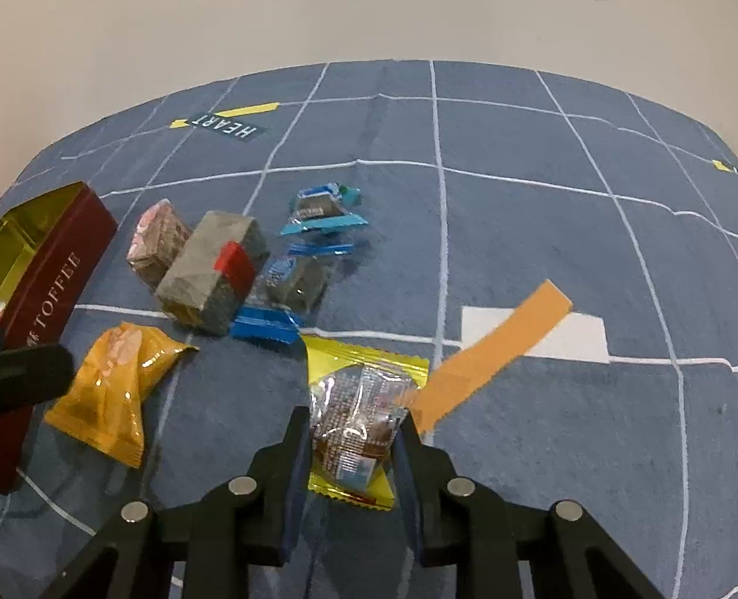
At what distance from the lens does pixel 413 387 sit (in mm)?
109

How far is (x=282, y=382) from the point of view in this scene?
150mm

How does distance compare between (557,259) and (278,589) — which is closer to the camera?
(278,589)

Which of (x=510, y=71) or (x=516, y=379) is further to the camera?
(x=510, y=71)

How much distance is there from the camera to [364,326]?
163 millimetres

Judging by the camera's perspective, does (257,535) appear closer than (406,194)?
Yes

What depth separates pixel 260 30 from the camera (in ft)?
1.14

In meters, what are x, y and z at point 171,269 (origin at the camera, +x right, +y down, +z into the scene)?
(-0.099, -0.016, 0.163)

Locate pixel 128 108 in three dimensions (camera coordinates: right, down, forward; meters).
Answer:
(-0.389, -0.327, 0.438)

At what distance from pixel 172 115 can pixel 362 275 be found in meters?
0.38

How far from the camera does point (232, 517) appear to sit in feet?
0.20

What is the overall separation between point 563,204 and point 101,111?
68.7cm

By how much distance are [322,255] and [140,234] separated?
11.2 cm

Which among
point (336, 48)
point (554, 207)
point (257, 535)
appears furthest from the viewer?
point (336, 48)

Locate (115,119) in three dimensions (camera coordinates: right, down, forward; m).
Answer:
(-0.401, -0.301, 0.422)

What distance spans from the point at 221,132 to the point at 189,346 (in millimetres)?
243

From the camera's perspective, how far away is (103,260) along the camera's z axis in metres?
0.22

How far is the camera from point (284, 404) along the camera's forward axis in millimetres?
144

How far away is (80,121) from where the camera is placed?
1.475ft

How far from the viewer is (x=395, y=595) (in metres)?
0.10

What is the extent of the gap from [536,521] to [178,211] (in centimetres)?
27.3

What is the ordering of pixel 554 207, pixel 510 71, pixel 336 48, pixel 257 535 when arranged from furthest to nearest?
pixel 336 48 → pixel 510 71 → pixel 554 207 → pixel 257 535

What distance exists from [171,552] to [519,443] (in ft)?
0.41
